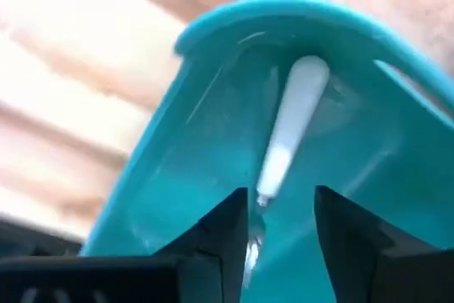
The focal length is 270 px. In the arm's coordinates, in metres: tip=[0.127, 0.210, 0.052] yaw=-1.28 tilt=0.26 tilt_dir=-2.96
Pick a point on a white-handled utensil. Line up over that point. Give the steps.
White-handled utensil: at (288, 118)
Going straight down, the gripper lands at: (278, 129)
Error right in the image ≈ 0.005 m
Error up in the image ≈ 0.007 m
Image right, in the arm's axes = (cos(yaw), sin(yaw)) = (cos(-1.28), sin(-1.28)) = (0.287, -0.958)
Image up, in the arm's axes = (-sin(yaw), cos(yaw)) = (0.958, 0.287)
Move = error right × image right + error up × image up = 0.005 × (0.287, -0.958) + 0.007 × (0.958, 0.287) = (0.008, -0.003) m
Goal = tip + move = (0.127, 0.210) + (0.008, -0.003) = (0.135, 0.207) m
Distance to move = √(0.008² + (-0.003)²) = 0.009 m
Lined up already (within 0.02 m)? 0.009 < 0.02, so yes
